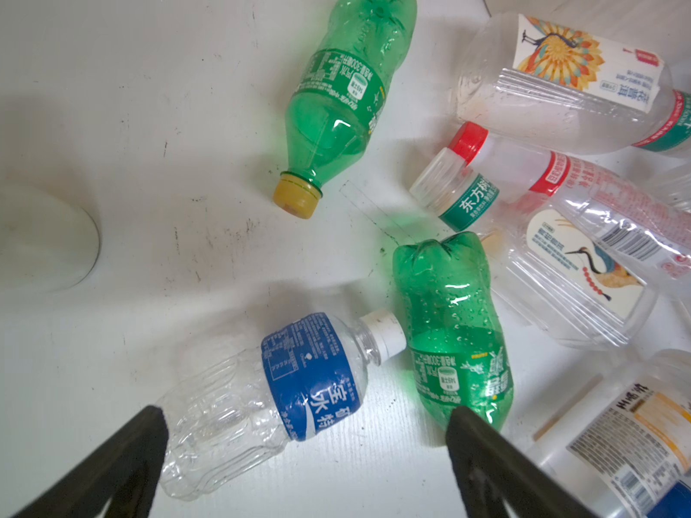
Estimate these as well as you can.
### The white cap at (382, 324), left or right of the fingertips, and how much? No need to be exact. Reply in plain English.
Should be 2 inches to the right.

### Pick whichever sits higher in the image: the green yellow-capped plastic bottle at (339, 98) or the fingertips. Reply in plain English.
In the image, the green yellow-capped plastic bottle at (339, 98) appears higher than the fingertips.

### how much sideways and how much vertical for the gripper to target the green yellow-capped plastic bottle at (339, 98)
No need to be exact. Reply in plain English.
Go 1 inch to the right and 4 inches up.

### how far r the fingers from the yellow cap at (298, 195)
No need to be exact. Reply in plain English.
It measures 5 inches.

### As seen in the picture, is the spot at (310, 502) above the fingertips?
No.

